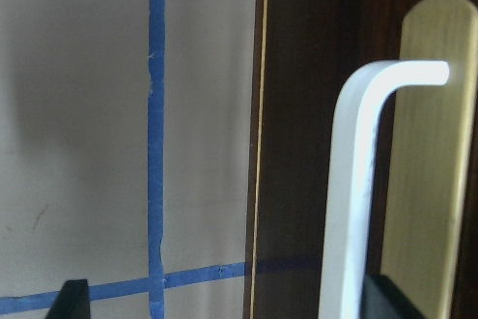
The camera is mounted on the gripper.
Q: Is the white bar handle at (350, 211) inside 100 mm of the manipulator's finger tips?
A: yes
